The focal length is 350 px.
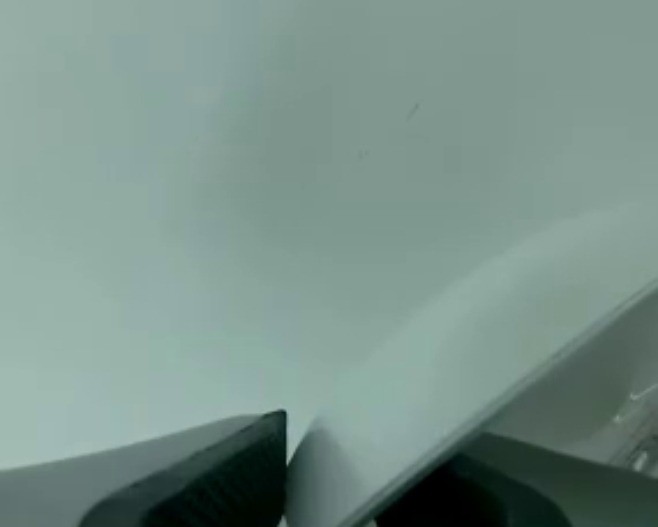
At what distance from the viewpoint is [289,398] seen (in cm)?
44.3

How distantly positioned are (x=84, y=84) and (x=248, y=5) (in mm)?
224

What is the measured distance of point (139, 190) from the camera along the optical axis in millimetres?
380

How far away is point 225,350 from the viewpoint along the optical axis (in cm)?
43.0

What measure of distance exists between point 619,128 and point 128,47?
0.575 metres

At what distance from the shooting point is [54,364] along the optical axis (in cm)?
47.1

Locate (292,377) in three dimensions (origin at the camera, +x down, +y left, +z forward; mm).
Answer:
(146, 47, 433)

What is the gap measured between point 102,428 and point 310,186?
20.74 inches

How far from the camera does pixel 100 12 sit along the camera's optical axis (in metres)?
0.322

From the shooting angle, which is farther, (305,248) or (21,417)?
(21,417)

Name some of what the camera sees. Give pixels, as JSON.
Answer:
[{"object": "white oval plastic toilet lid", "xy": [564, 313]}]

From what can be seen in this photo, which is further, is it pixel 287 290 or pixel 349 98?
pixel 287 290

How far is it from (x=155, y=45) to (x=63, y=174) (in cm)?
20.5

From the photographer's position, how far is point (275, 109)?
0.345 metres

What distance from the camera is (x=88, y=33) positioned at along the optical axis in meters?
0.330

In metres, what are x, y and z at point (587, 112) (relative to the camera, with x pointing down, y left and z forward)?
(-0.165, -0.285, 0.314)

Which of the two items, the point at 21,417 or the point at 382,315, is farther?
the point at 21,417

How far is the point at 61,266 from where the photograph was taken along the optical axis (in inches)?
16.51
